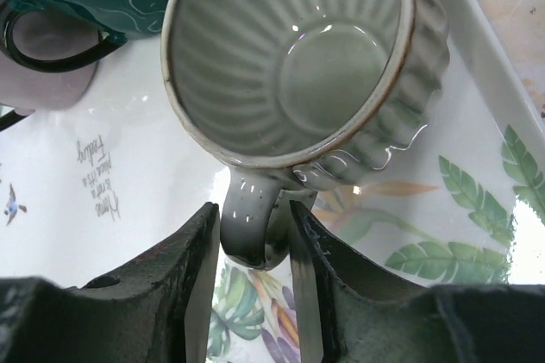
How far does the handle @ <13, 9> sit from the gripper fingertips? Answer: About 6.1 in
State the distance between the gripper fingertips and the leaf-print tray @ <54, 198>. Answer: About 7.7 in
